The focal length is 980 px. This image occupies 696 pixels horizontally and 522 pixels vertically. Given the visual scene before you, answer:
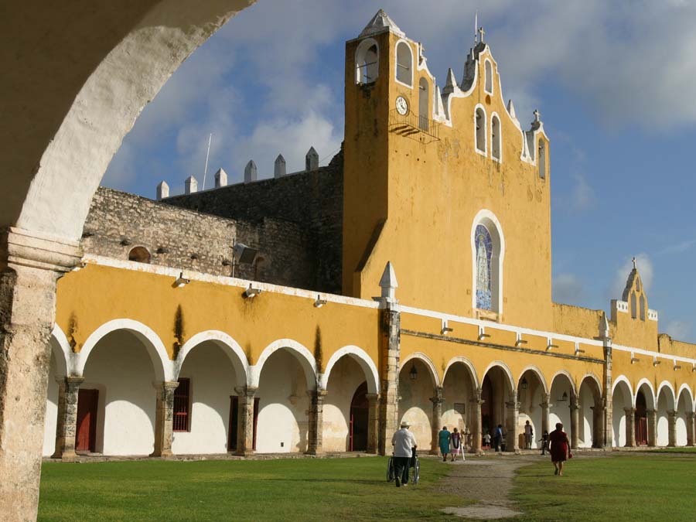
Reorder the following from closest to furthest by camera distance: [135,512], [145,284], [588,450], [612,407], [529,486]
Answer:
[135,512] < [529,486] < [145,284] < [588,450] < [612,407]

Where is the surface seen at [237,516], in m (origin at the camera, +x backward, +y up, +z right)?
(-9.69, -2.53, -1.09)

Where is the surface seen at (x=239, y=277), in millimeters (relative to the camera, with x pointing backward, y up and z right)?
(-24578, -407, -2724)

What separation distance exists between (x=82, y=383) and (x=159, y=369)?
147 centimetres

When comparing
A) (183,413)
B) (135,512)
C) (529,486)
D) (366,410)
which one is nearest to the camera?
(135,512)

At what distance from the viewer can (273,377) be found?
2341 cm

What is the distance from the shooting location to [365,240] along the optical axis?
2586 cm

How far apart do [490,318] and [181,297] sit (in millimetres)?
13458

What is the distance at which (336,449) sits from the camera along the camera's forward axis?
2419cm

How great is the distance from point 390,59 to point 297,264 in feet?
19.8

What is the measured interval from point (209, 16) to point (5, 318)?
1.81 meters

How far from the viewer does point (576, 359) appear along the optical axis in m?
32.1

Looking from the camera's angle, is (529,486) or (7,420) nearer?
(7,420)

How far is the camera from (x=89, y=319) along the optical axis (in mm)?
17016

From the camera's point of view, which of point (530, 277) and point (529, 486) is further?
point (530, 277)

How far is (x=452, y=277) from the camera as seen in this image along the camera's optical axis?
92.4 feet

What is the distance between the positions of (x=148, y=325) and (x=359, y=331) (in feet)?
21.1

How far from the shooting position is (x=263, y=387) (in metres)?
23.1

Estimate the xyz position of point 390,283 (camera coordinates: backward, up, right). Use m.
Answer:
(-23.89, -0.55, 1.05)

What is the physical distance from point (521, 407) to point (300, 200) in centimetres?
1016

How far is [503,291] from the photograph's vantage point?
100 ft

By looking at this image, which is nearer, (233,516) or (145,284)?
(233,516)

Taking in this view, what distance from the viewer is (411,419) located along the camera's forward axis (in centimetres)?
2656
